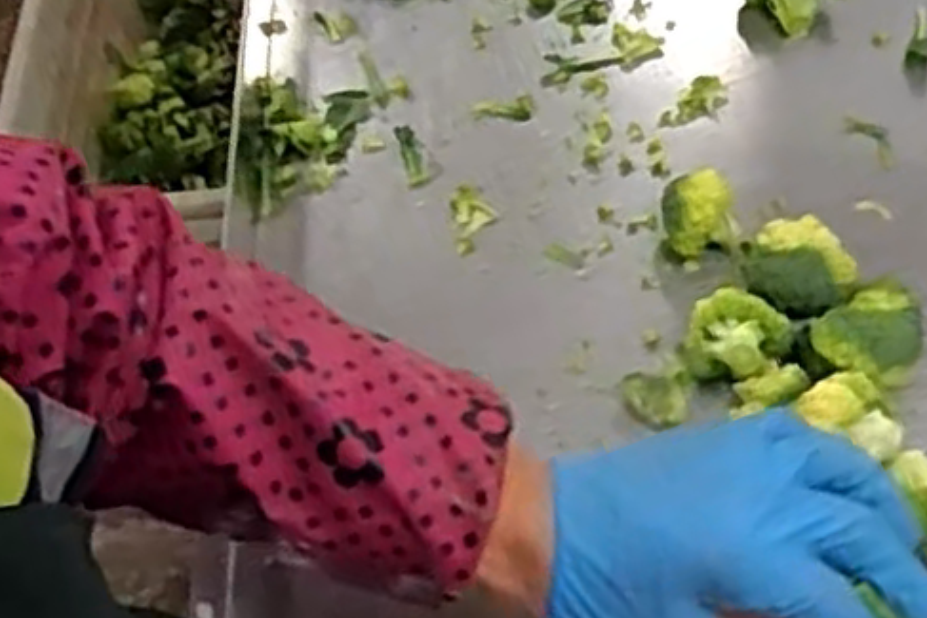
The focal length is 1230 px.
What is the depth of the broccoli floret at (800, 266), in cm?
60.0
